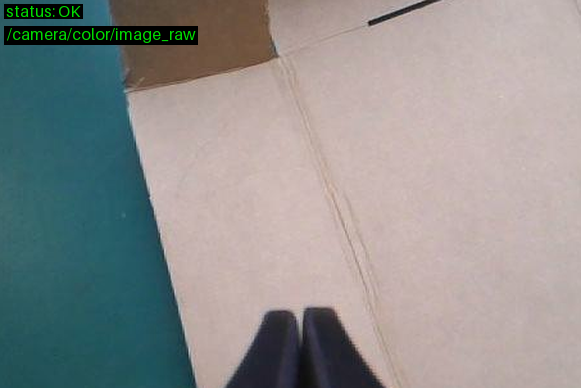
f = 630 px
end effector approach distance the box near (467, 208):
22.4 cm
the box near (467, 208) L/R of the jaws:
right
